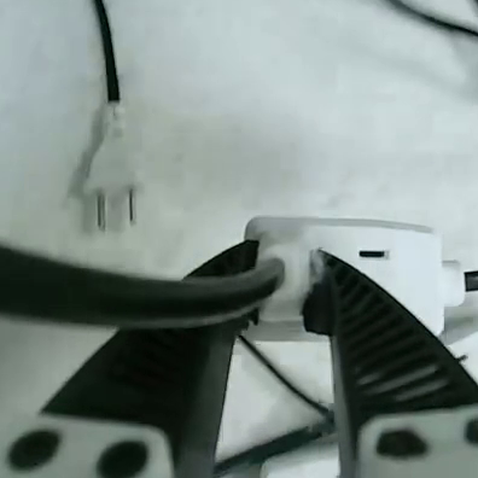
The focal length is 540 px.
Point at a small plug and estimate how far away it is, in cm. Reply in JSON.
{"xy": [112, 181], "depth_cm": 22.0}
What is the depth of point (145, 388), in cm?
8.8
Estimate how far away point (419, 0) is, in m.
0.282
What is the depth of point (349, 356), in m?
0.097
